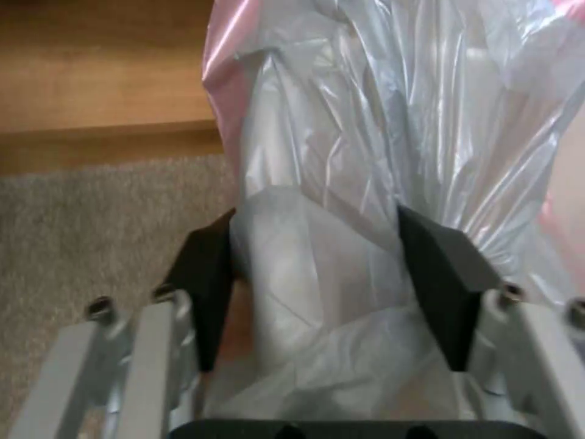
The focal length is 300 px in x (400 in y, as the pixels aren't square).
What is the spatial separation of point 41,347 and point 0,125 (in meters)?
0.167

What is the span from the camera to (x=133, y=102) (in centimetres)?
32.7

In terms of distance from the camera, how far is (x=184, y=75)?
1.157 ft

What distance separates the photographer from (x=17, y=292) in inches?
11.86

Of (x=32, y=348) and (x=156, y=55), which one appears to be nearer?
(x=32, y=348)

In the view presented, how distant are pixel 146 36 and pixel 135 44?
16 millimetres

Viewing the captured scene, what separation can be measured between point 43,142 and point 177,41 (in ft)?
0.551

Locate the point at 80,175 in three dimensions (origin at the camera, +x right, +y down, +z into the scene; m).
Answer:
(-0.256, -0.040, 0.353)

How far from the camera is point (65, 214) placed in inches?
13.23

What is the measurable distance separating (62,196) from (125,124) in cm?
10.7

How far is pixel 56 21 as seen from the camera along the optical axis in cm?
33.6

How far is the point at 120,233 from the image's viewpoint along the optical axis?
34.3cm

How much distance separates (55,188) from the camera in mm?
342

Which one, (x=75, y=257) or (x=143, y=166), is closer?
(x=75, y=257)

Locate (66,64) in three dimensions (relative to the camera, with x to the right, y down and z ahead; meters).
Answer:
(-0.249, -0.126, 0.322)

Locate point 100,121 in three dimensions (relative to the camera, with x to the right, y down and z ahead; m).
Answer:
(-0.204, -0.078, 0.312)

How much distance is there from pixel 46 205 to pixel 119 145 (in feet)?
0.313

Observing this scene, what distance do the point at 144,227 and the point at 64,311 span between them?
0.100 meters

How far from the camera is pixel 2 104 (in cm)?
29.2

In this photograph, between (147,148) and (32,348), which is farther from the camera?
(147,148)

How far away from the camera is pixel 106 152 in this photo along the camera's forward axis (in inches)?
13.59
